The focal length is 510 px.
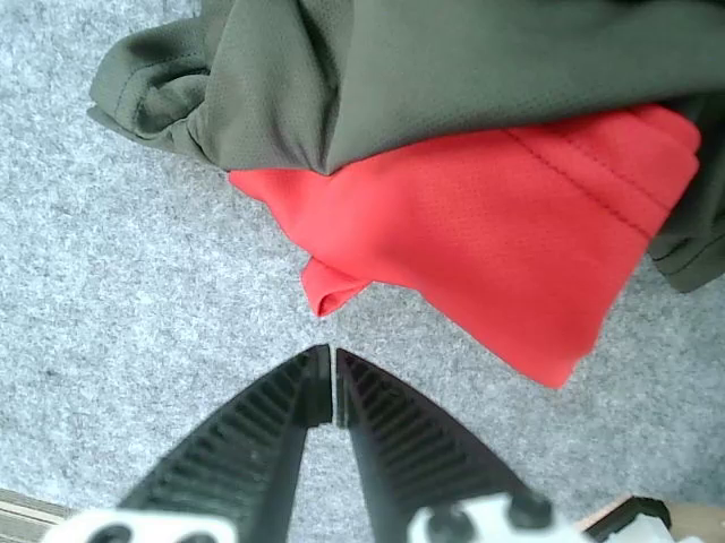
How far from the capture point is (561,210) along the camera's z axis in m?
0.120

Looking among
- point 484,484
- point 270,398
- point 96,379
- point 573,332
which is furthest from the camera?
point 96,379

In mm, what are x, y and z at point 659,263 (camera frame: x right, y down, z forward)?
(112, -4, 192)

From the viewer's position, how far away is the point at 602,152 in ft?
0.374

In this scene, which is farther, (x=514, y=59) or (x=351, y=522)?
(x=351, y=522)

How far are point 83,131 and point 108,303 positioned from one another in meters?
0.075

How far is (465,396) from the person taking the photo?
225mm

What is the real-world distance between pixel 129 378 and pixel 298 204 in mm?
130

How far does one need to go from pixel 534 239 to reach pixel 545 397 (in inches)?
4.76

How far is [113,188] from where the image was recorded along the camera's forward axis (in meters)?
0.216

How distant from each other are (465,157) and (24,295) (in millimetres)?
213

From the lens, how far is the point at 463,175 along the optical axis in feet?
0.426

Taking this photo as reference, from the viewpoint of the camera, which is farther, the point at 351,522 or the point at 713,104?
the point at 351,522

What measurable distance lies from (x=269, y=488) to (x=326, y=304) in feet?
0.367

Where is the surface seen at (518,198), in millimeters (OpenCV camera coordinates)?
(38, -18, 124)

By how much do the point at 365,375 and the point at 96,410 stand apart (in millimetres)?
184

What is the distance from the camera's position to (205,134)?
171 mm

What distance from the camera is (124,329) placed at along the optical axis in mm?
235

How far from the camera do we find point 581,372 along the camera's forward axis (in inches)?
8.50

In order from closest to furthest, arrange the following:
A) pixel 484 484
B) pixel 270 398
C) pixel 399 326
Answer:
pixel 484 484
pixel 270 398
pixel 399 326

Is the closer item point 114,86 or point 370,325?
point 114,86

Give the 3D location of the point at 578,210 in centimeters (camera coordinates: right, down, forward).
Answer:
(5.0, -1.4, 11.8)

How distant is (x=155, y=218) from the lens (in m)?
0.218
